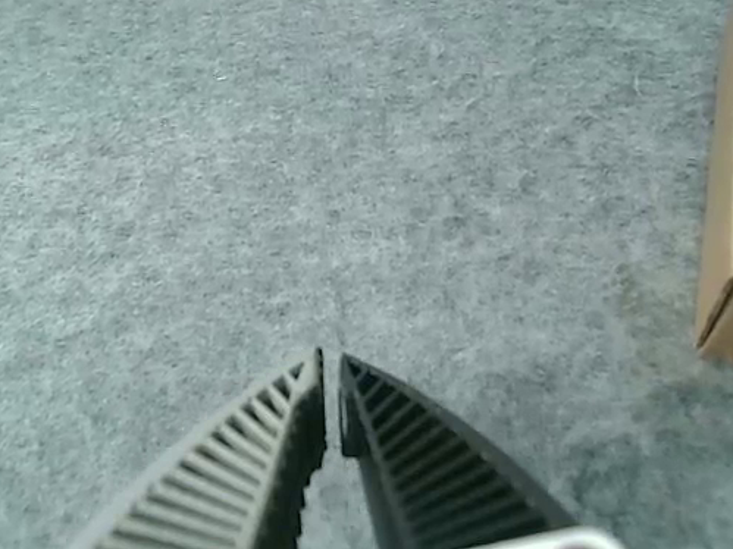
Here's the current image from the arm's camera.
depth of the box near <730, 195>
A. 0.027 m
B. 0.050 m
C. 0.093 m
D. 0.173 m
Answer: D
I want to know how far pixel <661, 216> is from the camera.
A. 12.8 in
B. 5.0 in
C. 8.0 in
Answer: C
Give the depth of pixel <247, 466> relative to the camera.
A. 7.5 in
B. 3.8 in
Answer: B
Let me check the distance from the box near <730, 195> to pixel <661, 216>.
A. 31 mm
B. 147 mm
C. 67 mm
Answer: A
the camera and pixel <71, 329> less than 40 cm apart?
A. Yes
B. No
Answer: A
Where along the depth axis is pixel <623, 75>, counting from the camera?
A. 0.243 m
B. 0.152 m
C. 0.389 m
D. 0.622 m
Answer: A
